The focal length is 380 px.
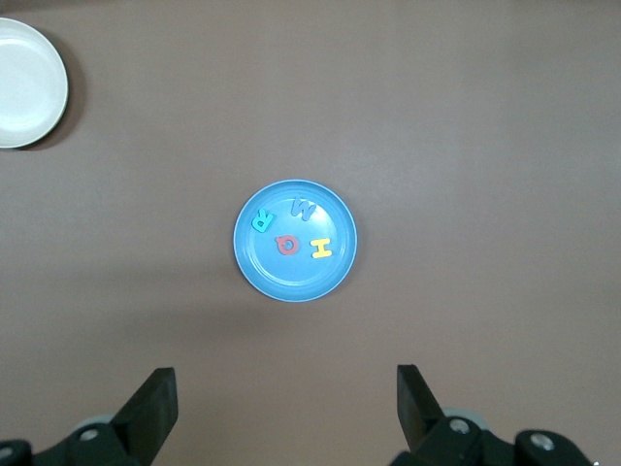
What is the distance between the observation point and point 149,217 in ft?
2.04

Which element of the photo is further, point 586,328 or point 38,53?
point 586,328

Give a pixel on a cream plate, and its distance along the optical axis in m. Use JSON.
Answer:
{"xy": [29, 83], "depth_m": 0.601}

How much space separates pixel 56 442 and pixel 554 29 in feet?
3.58

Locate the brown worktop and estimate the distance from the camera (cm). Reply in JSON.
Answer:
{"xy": [484, 147], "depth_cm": 62.3}

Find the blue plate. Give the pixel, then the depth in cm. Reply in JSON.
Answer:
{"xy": [294, 241], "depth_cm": 61.9}

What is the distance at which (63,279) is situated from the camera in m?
0.62

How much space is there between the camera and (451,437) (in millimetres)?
100

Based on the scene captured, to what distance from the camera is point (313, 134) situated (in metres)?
0.62

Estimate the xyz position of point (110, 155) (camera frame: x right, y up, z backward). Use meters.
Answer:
(-0.333, 0.130, -0.614)

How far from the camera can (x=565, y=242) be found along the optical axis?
2.080 ft

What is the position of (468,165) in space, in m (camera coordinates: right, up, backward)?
(0.260, 0.115, -0.624)

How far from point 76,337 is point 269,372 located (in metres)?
0.33

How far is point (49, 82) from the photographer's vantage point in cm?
59.9

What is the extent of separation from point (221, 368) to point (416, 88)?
57.1cm

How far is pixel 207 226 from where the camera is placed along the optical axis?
62.3cm

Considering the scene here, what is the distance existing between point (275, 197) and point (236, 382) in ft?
1.06

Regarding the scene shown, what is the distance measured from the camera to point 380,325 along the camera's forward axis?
63.7 cm
